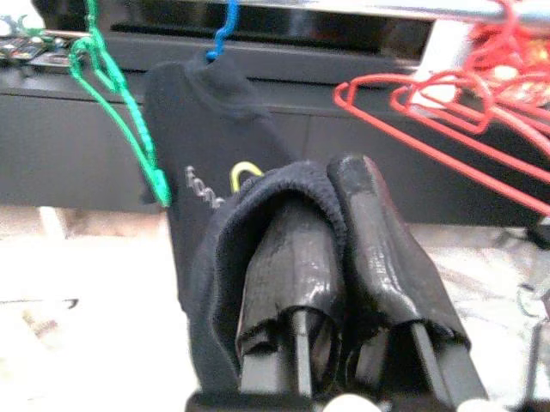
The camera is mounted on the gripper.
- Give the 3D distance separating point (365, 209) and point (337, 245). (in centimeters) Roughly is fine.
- approx 1 centimeter
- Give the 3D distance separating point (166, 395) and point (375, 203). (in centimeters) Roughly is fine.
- approx 93 centimeters
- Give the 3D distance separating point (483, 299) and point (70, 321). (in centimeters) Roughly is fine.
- approx 125 centimeters
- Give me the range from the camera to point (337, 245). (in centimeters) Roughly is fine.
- 6 centimeters or so.
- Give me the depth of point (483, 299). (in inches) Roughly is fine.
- 44 inches.
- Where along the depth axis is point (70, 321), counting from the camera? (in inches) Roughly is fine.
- It's about 37 inches away.
